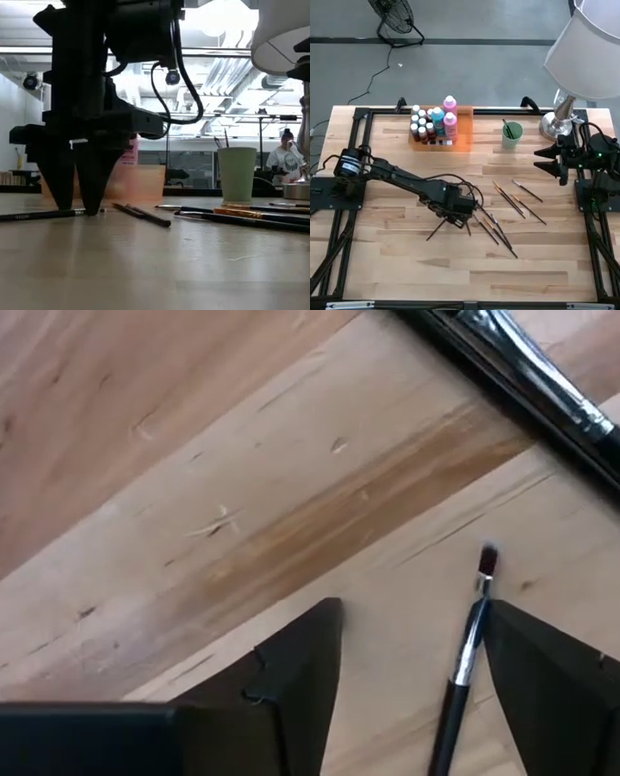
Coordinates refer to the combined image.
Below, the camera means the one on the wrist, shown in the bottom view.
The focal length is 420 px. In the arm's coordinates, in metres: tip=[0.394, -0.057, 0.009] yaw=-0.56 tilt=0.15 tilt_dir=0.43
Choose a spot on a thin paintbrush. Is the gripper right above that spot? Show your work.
Thin paintbrush: pixel (464, 658)
Spot straight below the gripper: (412, 620)
Gap right in the image: about 0.013 m
Gap up in the image: about -0.010 m
Image right, in the arm's axes = (cos(yaw), sin(yaw)) = (cos(-0.56), sin(-0.56)) = (0.847, -0.531)
Image up, in the arm's axes = (-sin(yaw), cos(yaw)) = (0.531, 0.847)
Move = gap right * image right + gap up * image up = 0.013 * (0.847, -0.531) + (-0.010) * (0.531, 0.847) = (0.006, -0.015) m
Target = tip + move = (0.394, -0.057) + (0.006, -0.015) = (0.400, -0.072) m
Length of the move = sqrt(0.006^2 + (-0.015)^2) = 0.016 m
Lined up (within 0.02 m)? 0.016 < 0.02, so yes
